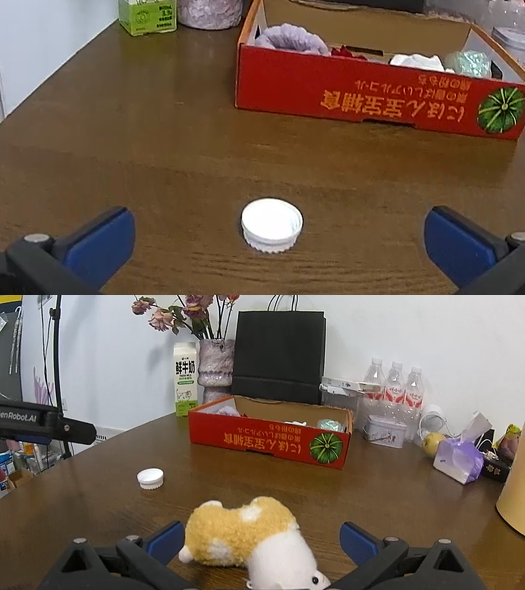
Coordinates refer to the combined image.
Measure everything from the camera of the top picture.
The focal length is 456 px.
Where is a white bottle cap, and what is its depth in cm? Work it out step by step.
Pixel: (271, 225)
Edge pixels: (241, 226), (302, 226)
Size in pixels = 302 - 241 = 61 px
Physical size: about 4.1 cm
Distance from the camera = focal length * physical size / size in pixels = 456 * 4.1 / 61 = 30.6 cm
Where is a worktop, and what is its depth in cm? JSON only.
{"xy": [160, 131], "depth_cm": 40.9}
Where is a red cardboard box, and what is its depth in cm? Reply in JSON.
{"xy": [380, 100], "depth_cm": 44.8}
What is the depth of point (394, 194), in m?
0.360
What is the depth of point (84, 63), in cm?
52.7
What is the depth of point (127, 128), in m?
0.406
